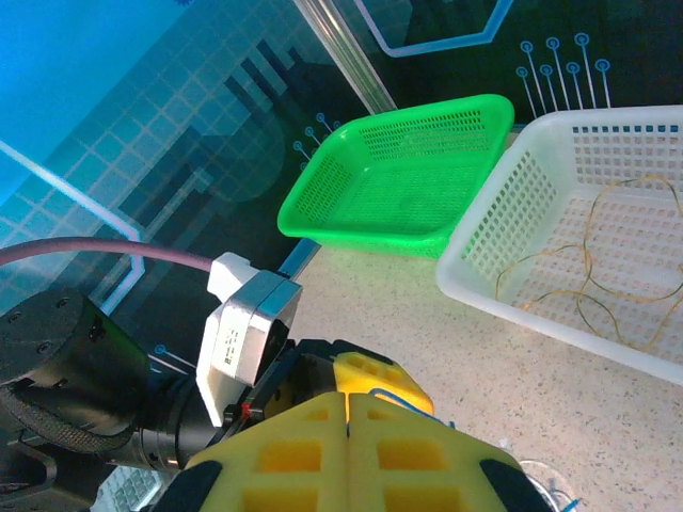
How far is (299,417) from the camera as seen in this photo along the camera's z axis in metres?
0.079

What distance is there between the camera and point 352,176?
82.3 cm

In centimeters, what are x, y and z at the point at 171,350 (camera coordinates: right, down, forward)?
(-30.9, 16.2, 74.9)

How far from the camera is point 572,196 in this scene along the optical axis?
1.728 ft

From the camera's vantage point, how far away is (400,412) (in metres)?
0.080

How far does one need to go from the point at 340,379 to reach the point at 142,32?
607mm

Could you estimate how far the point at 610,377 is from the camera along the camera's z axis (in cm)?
39.8

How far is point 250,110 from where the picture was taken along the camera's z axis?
72.0 cm

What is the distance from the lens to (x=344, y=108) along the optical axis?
83.2 centimetres

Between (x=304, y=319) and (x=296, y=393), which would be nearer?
(x=296, y=393)

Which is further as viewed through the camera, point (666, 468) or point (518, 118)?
point (518, 118)

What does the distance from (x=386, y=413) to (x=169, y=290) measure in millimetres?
709

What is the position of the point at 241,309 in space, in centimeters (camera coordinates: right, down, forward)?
(-4.4, 2.1, 18.0)

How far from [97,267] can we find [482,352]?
0.573 metres

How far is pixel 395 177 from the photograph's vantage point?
76.3 cm

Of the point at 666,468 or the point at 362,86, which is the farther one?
the point at 362,86

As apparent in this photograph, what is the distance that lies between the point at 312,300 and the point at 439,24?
1.561ft

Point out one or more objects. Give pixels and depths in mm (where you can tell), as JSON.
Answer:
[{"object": "tan cord", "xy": [588, 258]}, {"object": "green basket", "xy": [396, 176], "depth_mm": 763}]
